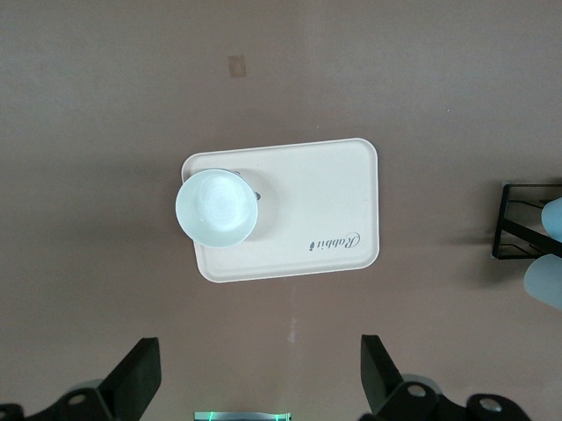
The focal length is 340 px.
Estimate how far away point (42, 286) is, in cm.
58.5
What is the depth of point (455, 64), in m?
0.51
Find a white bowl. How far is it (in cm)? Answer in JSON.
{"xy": [217, 201], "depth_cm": 53.3}
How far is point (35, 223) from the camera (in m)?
0.55
